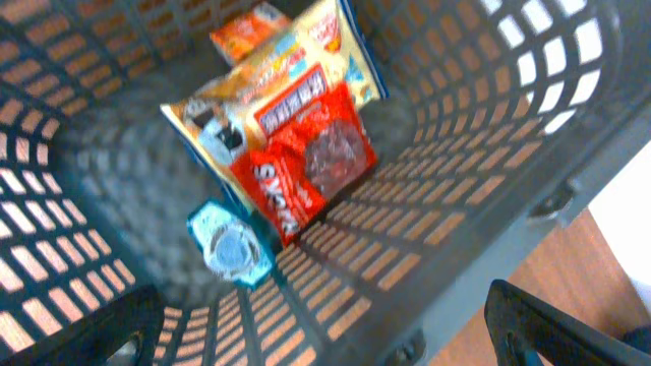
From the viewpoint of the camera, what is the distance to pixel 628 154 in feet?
0.526

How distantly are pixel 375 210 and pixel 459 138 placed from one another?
0.107 metres

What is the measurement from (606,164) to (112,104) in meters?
0.395

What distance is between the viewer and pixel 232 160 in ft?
1.007

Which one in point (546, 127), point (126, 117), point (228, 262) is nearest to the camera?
point (228, 262)

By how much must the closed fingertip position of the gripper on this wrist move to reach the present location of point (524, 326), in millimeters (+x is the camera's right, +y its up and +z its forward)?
(48, -1, -17)

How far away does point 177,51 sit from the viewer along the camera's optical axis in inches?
13.30

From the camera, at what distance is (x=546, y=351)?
0.071 meters

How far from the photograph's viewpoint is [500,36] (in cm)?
27.2

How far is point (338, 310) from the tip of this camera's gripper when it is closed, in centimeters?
9.3

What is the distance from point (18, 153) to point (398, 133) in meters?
0.367

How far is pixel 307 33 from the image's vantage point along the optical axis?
12.42 inches

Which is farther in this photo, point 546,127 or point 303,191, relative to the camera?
point 303,191

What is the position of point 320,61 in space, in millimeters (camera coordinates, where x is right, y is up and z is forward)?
(-7, 119, 322)

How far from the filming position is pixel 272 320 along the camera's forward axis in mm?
223

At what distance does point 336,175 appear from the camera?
34.5 cm

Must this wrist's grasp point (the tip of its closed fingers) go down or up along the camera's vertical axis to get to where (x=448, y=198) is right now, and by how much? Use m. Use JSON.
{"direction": "up", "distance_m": 0.024}

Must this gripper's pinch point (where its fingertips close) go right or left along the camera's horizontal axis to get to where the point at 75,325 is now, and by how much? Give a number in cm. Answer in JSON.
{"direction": "left", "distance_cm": 5.2}

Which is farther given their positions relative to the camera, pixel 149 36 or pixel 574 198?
pixel 149 36

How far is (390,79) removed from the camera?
0.401 meters

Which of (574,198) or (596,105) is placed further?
(596,105)

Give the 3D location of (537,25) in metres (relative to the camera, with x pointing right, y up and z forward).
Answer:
(0.158, 0.119, 0.246)

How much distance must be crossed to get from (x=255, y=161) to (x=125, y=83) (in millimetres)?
156

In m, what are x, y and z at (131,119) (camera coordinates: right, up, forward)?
(-0.200, 0.065, 0.335)

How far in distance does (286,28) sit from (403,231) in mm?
230

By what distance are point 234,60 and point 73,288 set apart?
0.238 metres

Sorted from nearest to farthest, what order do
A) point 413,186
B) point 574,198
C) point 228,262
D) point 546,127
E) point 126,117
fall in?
point 574,198, point 228,262, point 546,127, point 413,186, point 126,117
